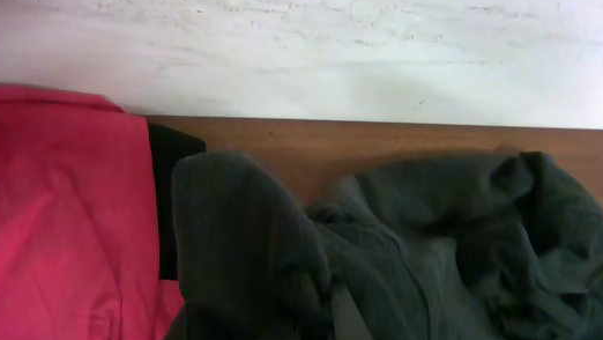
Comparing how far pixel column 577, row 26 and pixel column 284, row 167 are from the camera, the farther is pixel column 284, row 167.
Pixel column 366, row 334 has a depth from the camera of 7 cm.
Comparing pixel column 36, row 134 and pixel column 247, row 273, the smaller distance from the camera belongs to pixel column 247, row 273.
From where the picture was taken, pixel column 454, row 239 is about 30 cm away.
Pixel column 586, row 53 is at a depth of 29 cm.
